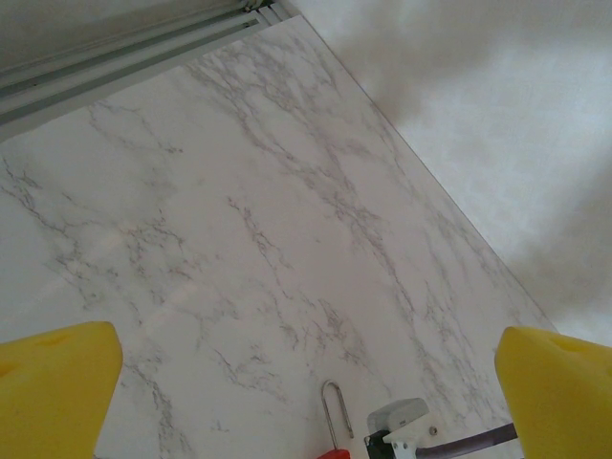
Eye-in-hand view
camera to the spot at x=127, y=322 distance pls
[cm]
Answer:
It's 28.4cm away.
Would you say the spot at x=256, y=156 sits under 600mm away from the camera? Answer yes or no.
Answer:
Yes.
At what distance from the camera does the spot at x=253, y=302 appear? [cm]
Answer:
That's 35.1cm.
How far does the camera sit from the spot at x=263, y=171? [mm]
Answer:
It's 414mm away.
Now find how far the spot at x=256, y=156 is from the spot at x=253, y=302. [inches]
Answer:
Around 6.4in.
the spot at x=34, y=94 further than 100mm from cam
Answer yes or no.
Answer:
Yes.
